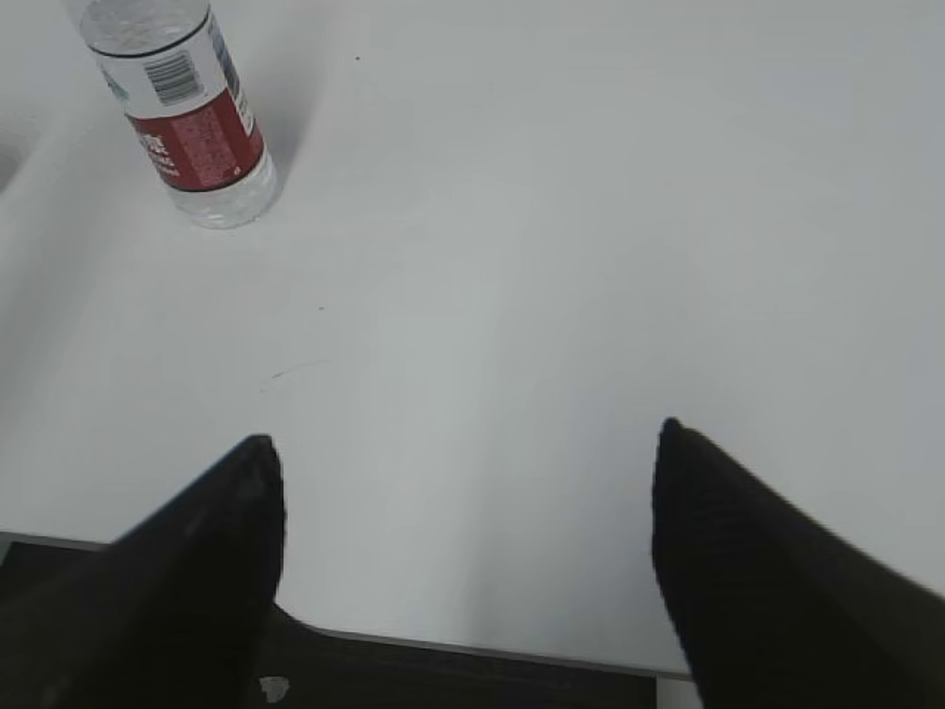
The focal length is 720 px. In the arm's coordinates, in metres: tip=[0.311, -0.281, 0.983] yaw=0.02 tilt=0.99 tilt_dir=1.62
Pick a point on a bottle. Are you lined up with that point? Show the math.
Bottle: pixel (185, 111)
Where the gripper would land, going straight down: (487, 667)
Error right in the picture ≈ -0.142 m
Error up in the picture ≈ 0.245 m
Picture right, in the arm's axes = (cos(yaw), sin(yaw)) = (cos(0.02), sin(0.02)) = (1.000, 0.020)
Picture up, in the arm's axes = (-sin(yaw), cos(yaw)) = (-0.020, 1.000)
Move = error right × picture right + error up × picture up = -0.142 × (1.000, 0.020) + 0.245 × (-0.020, 1.000) = (-0.147, 0.242) m
New position = tip + move = (0.311, -0.281) + (-0.147, 0.242) = (0.164, -0.039) m
Length of the move = √((-0.147)² + 0.242²) = 0.283 m
Lined up (within 0.02 m)? 0.283 ≥ 0.02, so no
